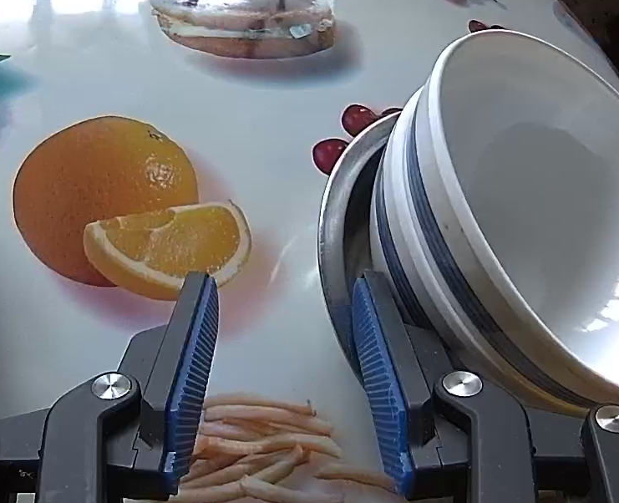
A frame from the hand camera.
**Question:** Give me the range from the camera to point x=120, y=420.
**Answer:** Around 7.6 cm

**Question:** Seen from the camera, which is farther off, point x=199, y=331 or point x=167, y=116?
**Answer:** Point x=167, y=116

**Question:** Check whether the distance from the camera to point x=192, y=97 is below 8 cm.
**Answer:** No

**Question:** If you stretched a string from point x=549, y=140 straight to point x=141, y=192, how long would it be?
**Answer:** Around 13.8 cm

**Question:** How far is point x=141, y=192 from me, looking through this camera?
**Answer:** Around 16.6 cm

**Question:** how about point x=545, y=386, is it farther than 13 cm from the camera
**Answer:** No

